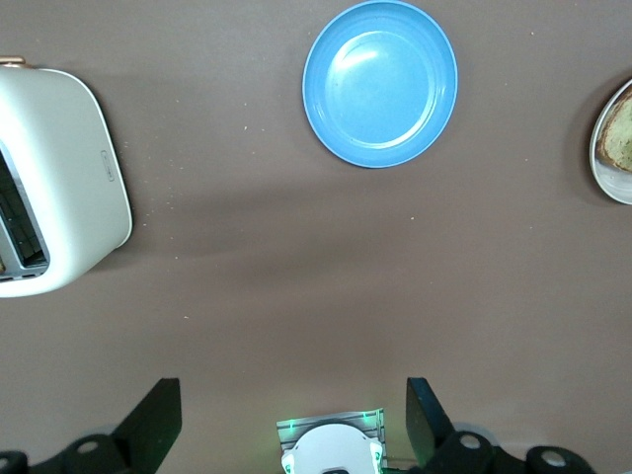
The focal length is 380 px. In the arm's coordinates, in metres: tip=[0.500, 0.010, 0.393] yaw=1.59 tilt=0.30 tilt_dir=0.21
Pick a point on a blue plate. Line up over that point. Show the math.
Blue plate: pixel (380, 79)
Where the gripper would land: (293, 180)
Offset right in the image ≈ 0.116 m
Offset up in the image ≈ 0.128 m
Image right, in the arm's axes = (cos(yaw), sin(yaw)) = (cos(1.59), sin(1.59)) = (-0.019, 1.000)
Image up, in the arm's axes = (-sin(yaw), cos(yaw)) = (-1.000, -0.019)
Move = offset right * image right + offset up * image up = 0.116 * (-0.019, 1.000) + 0.128 * (-1.000, -0.019) = (-0.130, 0.114) m
Goal = tip + move = (0.500, 0.010) + (-0.130, 0.114) = (0.370, 0.124) m
Length of the move = sqrt((-0.130)^2 + 0.114^2) = 0.173 m
Already lined up (within 0.02 m)? 0.173 >= 0.02, so no
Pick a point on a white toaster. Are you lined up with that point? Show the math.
White toaster: pixel (64, 204)
Where the gripper would land: (293, 180)
Offset right in the image ≈ -0.226 m
Offset up in the image ≈ 0.017 m (measured parallel to the ground, though from here the point appears below the landing spot)
Image right, in the arm's axes = (cos(yaw), sin(yaw)) = (cos(1.59), sin(1.59)) = (-0.019, 1.000)
Image up, in the arm's axes = (-sin(yaw), cos(yaw)) = (-1.000, -0.019)
Move = offset right * image right + offset up * image up = -0.226 * (-0.019, 1.000) + 0.017 * (-1.000, -0.019) = (-0.013, -0.226) m
Goal = tip + move = (0.500, 0.010) + (-0.013, -0.226) = (0.487, -0.216) m
Length of the move = sqrt((-0.013)^2 + (-0.226)^2) = 0.226 m
Lined up (within 0.02 m)? 0.226 >= 0.02, so no
